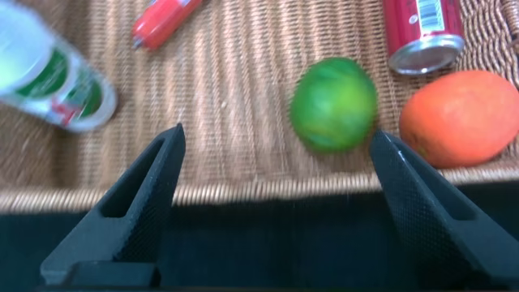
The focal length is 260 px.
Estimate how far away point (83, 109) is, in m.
0.20
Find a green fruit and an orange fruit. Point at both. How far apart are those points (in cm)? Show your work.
Green fruit: pixel (334, 103), depth: about 19.2 cm
Orange fruit: pixel (458, 118), depth: about 18.0 cm
Gap in the image plane: about 8.3 cm
Depth gap = 19.2 - 18.0 = 1.2 cm
Distance = sqrt(gap in the image plane^2 + depth gap^2) = sqrt(8.3^2 + 1.2^2) = 8.4 cm
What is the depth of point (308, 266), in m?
0.22
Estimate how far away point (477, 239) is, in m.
0.07
